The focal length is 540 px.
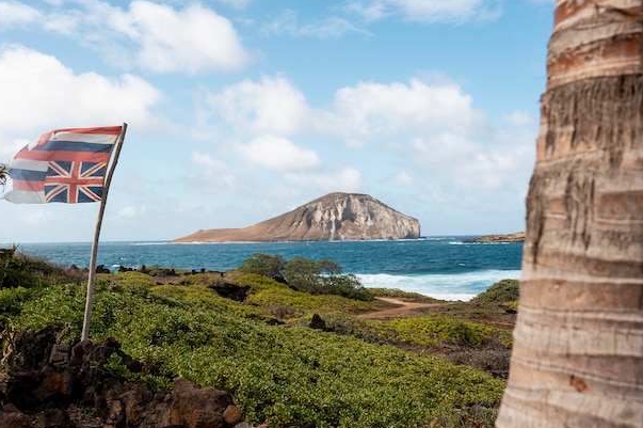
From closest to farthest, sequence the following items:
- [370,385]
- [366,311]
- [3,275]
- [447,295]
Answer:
1. [370,385]
2. [3,275]
3. [366,311]
4. [447,295]

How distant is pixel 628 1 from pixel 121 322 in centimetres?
872

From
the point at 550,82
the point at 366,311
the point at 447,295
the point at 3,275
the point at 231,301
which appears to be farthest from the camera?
the point at 447,295

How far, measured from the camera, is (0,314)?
8.87 metres

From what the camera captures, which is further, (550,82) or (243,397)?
(243,397)

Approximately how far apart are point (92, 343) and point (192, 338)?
2108mm

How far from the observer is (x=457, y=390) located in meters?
9.12

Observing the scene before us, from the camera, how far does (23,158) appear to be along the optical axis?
24.1 ft

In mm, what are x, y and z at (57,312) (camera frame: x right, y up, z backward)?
(-4246, -1575, -8736)

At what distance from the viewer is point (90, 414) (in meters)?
6.01

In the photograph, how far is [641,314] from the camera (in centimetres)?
177

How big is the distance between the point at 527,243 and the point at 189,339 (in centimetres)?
740

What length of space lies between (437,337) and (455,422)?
9.67 metres

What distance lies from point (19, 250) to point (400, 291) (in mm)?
20596

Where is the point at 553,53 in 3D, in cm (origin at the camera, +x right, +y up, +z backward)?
(88, 61, -206)

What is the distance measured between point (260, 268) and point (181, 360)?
78.6 feet

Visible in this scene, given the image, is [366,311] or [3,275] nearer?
[3,275]

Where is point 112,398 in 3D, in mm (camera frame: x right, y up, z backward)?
(-2232, -1970, -5814)

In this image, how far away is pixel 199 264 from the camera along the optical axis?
76.6 meters

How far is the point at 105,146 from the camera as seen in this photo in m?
7.54

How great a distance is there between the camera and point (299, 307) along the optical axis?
2148 centimetres

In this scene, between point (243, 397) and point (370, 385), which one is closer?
point (243, 397)

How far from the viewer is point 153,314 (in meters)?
9.56
